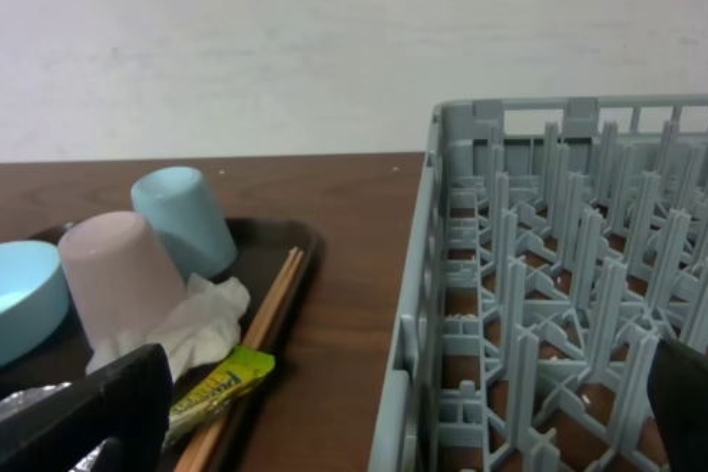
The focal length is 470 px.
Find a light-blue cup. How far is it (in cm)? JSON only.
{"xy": [174, 198], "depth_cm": 36.5}
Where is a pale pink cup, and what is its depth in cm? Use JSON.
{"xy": [125, 283], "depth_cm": 31.2}
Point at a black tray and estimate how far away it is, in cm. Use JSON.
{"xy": [52, 365], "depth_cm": 32.6}
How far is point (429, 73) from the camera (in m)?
0.57
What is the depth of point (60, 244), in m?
0.31
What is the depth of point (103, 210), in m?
0.53
